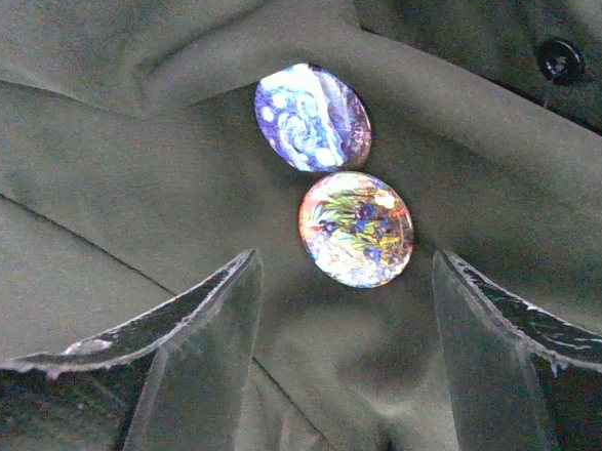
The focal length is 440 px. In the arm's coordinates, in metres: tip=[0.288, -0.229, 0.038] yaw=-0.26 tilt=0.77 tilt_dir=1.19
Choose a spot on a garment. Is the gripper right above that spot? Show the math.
Garment: at (103, 179)
Where the gripper would land: (342, 248)
Error right in the picture: about -0.087 m
Error up in the picture: about 0.028 m
Picture right, in the arm's axes = (cos(yaw), sin(yaw)) = (cos(-0.26), sin(-0.26)) = (0.966, -0.257)
Picture up, in the arm's axes = (-sin(yaw), cos(yaw)) = (0.257, 0.966)
Move = error right * picture right + error up * picture up = -0.087 * (0.966, -0.257) + 0.028 * (0.257, 0.966) = (-0.077, 0.049) m
Target = tip + move = (0.288, -0.229) + (-0.077, 0.049) = (0.211, -0.180) m
Length of the move = sqrt((-0.077)^2 + 0.049^2) = 0.091 m
Lined up (within 0.02 m)? 0.091 >= 0.02, so no
